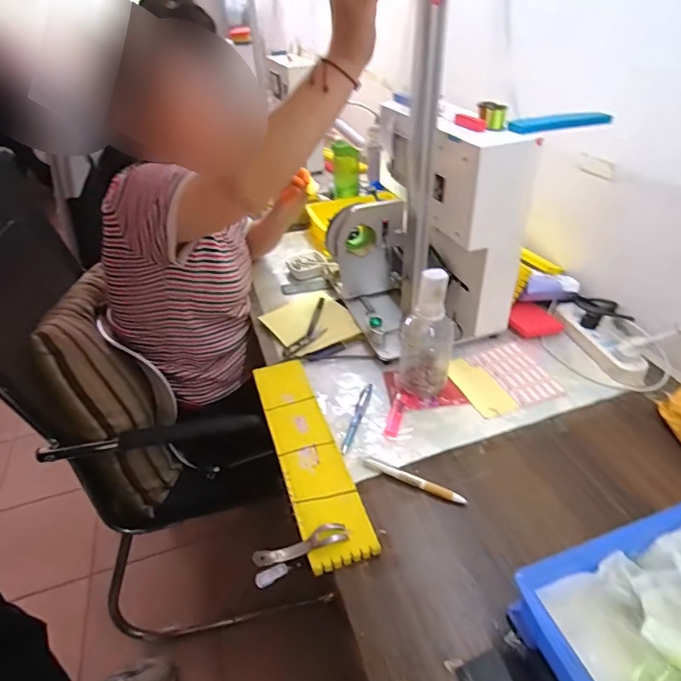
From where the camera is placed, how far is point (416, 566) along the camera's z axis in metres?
0.513

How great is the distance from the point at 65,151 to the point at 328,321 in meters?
1.112

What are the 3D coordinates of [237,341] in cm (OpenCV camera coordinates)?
(-20.7, 0.2, 93.6)

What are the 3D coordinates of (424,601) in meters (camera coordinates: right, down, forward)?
(0.088, 0.272, 0.486)

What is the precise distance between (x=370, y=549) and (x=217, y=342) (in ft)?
1.729

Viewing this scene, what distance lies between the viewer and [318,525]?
0.545 m

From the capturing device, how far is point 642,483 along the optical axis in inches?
22.67

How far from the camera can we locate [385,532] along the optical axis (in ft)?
1.783

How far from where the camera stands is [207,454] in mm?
916

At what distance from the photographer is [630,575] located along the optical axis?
455mm

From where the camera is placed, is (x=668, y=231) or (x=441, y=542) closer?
(x=441, y=542)

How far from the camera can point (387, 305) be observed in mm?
917

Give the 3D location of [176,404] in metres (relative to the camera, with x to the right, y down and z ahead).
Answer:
(-0.302, 0.118, 0.859)

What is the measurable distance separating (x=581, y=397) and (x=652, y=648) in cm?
36.5

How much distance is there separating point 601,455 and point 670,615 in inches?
8.95

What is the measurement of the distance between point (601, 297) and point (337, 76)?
0.615m

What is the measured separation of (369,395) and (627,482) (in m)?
0.358

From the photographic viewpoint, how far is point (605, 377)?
739mm

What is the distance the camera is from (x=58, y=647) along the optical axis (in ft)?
3.675

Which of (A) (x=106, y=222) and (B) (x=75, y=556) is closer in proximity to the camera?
(A) (x=106, y=222)

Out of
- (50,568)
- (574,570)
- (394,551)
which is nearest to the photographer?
(574,570)

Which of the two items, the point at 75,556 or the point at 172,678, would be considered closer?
the point at 172,678

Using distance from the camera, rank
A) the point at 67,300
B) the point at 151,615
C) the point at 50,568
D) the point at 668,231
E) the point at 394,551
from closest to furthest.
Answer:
the point at 394,551 < the point at 668,231 < the point at 67,300 < the point at 151,615 < the point at 50,568
